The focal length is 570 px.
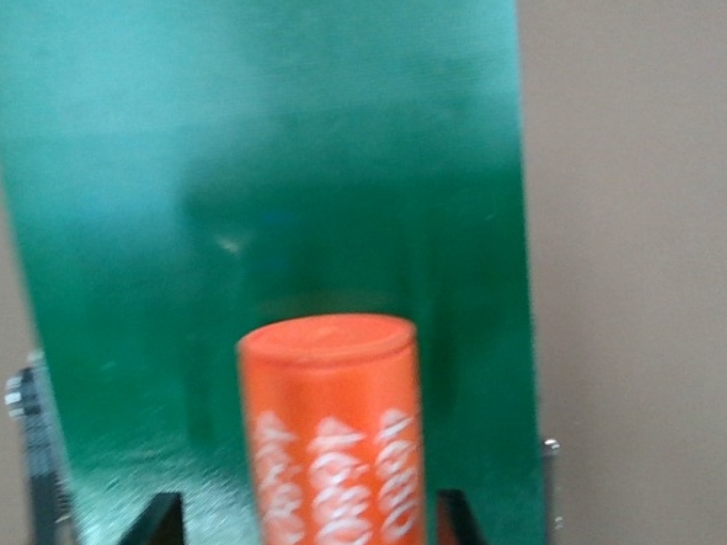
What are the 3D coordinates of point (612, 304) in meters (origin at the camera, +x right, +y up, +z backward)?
(0.112, -0.015, -0.254)

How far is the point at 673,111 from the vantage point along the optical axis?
0.808ft

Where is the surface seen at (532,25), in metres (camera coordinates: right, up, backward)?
(0.069, 0.100, -0.235)

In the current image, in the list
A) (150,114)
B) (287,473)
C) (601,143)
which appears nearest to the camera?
(287,473)

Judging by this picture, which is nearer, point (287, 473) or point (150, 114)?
point (287, 473)

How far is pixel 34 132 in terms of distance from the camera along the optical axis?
153 millimetres

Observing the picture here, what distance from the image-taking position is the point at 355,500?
0.128 m

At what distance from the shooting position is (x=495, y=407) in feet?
0.580

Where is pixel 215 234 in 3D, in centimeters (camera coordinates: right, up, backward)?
(-4.3, 1.1, -16.2)

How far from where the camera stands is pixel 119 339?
16.4cm

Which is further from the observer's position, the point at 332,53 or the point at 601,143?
the point at 601,143

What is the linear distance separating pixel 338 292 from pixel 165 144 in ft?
0.211

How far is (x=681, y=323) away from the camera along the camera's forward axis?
10.21 inches

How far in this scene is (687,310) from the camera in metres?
0.259

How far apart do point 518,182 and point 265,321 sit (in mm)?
85

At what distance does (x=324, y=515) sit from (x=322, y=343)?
0.040 m

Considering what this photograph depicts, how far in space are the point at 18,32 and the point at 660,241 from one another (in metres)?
0.252

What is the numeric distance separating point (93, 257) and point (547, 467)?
0.156m

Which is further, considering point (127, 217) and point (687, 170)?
point (687, 170)

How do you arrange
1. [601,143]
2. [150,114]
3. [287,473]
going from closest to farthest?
[287,473] → [150,114] → [601,143]

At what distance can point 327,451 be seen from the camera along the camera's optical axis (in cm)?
12.6

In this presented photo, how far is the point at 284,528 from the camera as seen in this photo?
0.435ft

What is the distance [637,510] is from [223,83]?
0.266m
